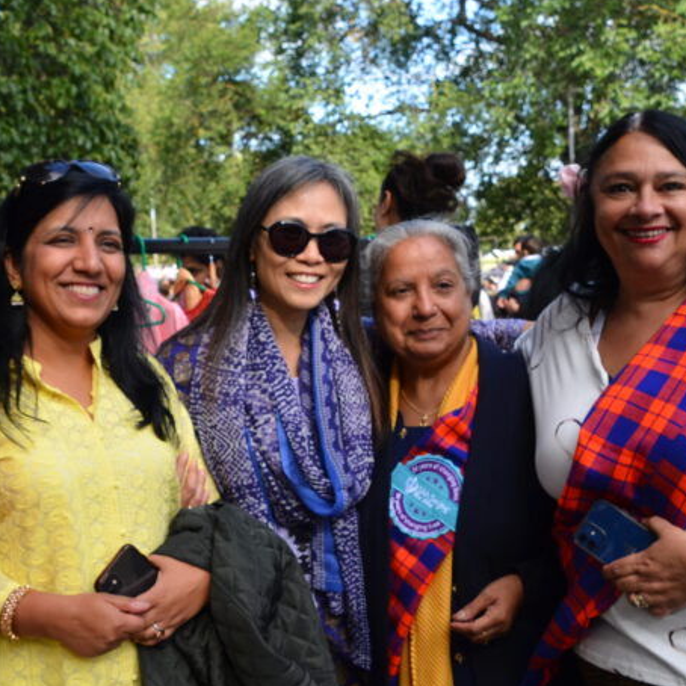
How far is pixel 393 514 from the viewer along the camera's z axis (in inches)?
98.8

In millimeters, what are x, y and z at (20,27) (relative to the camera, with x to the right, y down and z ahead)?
(-3018, -2946, 8522)

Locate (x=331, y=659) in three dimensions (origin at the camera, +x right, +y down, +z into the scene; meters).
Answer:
(-0.03, 0.79, 2.27)

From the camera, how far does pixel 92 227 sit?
2.13m

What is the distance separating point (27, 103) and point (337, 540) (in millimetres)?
6970

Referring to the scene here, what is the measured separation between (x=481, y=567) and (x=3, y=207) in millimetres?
1538

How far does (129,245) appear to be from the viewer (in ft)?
7.50

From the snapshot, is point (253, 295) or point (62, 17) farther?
point (62, 17)

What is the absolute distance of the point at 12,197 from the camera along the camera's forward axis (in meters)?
2.15

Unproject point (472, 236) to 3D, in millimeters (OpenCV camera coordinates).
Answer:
(404, -333, 2861)

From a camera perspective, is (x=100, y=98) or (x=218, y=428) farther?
(x=100, y=98)

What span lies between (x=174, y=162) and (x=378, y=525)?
18308 mm

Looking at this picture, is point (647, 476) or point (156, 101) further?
point (156, 101)

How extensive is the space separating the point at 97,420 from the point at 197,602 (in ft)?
1.55

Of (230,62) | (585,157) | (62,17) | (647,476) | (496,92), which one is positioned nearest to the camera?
(647,476)

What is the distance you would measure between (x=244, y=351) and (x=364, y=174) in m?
14.3

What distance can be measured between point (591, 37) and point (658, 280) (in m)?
13.6

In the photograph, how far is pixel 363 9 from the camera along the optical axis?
58.3ft

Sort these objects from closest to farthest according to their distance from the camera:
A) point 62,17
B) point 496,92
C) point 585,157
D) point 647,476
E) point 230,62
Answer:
point 647,476 < point 585,157 < point 62,17 < point 496,92 < point 230,62

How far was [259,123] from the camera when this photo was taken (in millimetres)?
18904

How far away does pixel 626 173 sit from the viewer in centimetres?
226

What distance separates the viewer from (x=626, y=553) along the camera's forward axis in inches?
83.0

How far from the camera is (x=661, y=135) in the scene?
2232 millimetres
